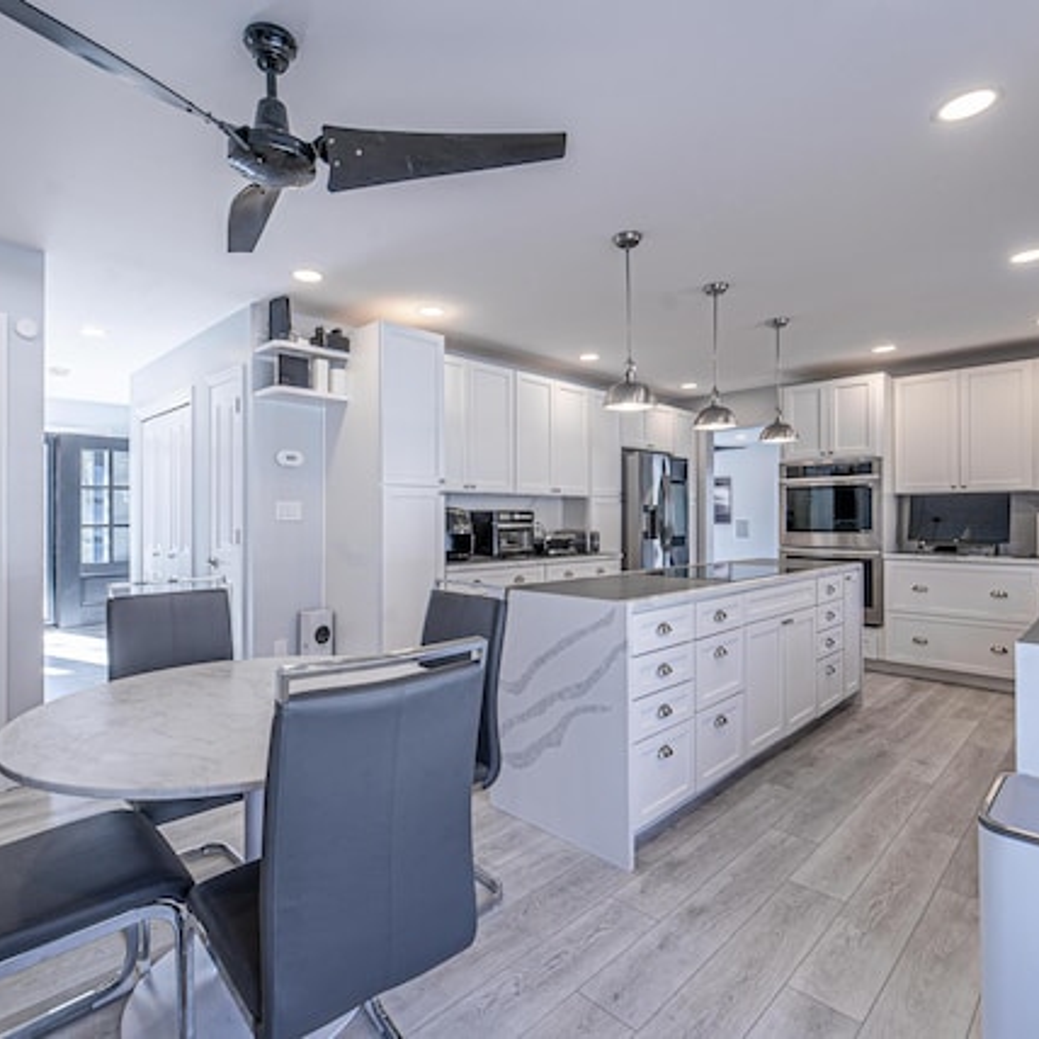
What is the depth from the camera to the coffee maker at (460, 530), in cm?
448.0
